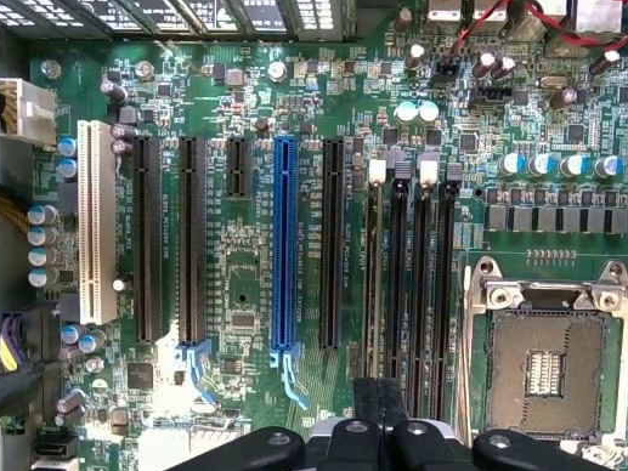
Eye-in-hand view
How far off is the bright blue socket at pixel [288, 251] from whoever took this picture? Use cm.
21
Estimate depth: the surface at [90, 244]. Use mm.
204
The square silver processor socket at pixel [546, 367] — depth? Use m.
0.20
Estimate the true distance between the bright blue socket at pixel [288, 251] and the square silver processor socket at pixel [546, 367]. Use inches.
5
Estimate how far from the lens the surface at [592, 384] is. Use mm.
202
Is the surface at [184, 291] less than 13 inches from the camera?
Yes.
